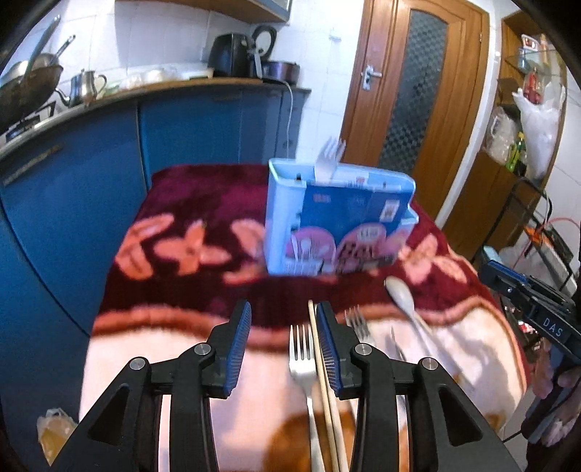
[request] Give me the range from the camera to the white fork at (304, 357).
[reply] 18.3 centimetres
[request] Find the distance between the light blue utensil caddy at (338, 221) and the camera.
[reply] 21.3 centimetres
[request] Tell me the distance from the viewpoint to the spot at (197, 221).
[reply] 30.9 centimetres
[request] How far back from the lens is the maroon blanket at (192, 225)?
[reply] 30.0 centimetres
